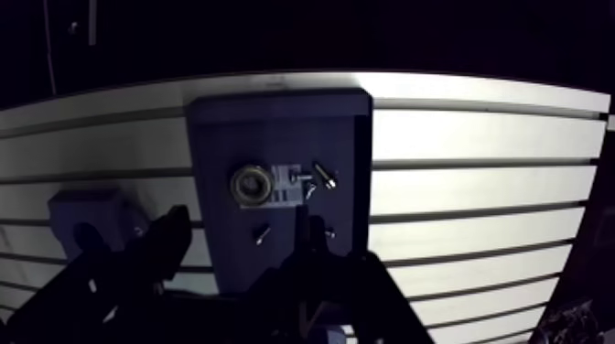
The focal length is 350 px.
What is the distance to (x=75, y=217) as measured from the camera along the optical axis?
26.1cm

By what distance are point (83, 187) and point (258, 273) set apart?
182mm

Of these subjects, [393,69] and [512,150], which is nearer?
[393,69]

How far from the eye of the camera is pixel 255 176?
0.264m

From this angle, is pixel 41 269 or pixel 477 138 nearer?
pixel 477 138

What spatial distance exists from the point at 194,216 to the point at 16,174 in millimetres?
204

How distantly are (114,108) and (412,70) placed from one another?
0.235 m

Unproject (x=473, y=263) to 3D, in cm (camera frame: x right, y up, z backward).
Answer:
(17.4, -8.4, -32.2)

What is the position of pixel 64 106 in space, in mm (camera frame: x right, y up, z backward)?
(-206, 65, -246)

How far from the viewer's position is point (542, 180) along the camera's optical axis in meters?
0.285

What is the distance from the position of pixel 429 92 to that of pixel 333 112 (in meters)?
0.084

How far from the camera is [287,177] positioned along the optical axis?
0.888 feet

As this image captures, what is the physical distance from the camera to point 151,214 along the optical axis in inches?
11.42

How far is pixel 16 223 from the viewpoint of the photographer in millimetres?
297

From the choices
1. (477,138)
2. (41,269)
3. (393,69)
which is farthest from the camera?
(41,269)

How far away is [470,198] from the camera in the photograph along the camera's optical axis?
0.951 ft

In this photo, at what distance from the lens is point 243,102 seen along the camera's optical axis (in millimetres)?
223

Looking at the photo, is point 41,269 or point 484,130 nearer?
point 484,130

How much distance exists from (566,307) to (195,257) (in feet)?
7.680

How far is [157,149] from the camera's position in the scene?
265 millimetres

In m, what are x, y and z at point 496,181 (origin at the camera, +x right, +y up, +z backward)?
(0.175, 0.000, -0.284)

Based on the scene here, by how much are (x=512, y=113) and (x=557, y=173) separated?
9.2 centimetres

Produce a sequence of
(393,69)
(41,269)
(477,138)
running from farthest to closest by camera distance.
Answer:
(41,269) > (477,138) > (393,69)
